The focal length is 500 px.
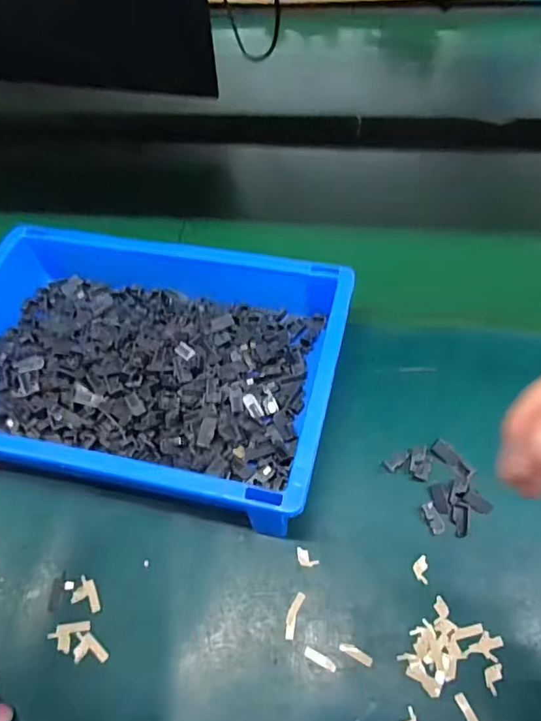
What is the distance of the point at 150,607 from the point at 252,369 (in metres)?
0.19

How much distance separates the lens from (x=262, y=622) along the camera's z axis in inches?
12.97

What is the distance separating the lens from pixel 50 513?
0.39 metres

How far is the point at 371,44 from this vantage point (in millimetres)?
904

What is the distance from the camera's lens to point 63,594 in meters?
0.35

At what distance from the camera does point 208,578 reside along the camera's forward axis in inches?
13.73

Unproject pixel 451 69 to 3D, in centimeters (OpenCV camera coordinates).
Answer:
(31.1, -49.1, 87.0)

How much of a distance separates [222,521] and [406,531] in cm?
13.4

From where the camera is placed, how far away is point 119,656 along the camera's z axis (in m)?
0.33

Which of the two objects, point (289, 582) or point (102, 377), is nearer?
point (289, 582)

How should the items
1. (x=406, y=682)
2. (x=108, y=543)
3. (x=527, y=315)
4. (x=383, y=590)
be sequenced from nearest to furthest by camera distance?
(x=406, y=682)
(x=383, y=590)
(x=108, y=543)
(x=527, y=315)

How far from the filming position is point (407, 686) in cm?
29.9

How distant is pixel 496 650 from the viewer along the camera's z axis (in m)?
0.30

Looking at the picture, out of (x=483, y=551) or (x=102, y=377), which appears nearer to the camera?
(x=483, y=551)

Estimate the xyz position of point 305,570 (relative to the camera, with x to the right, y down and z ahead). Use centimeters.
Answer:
(2.5, 14.8, 34.3)

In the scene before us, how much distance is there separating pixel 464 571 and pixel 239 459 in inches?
6.91

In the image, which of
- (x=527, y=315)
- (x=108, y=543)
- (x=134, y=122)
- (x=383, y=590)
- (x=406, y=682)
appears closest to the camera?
(x=406, y=682)

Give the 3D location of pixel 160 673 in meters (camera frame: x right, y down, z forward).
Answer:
(-0.071, 0.205, 0.322)

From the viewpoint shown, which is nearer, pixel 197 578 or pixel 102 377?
pixel 197 578

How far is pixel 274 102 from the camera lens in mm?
952

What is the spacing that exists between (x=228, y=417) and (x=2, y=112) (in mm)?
787

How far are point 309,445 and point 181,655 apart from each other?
0.532ft

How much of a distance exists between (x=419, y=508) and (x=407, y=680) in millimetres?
110
